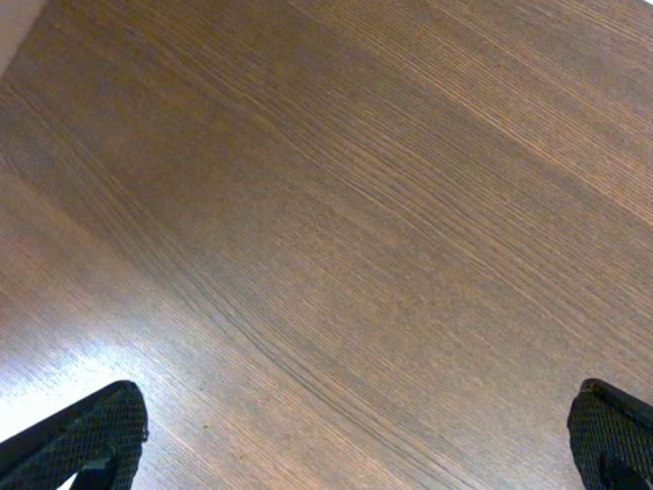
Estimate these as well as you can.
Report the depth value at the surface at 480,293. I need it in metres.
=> Roughly 0.347 metres.
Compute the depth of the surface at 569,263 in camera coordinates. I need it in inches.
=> Roughly 13.1 inches.
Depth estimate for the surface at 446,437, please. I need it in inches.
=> Roughly 13.6 inches.
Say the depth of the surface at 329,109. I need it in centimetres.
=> Roughly 38.5 centimetres.
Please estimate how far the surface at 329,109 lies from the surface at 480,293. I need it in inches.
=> Roughly 7.9 inches.
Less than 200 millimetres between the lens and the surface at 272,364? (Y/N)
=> N.
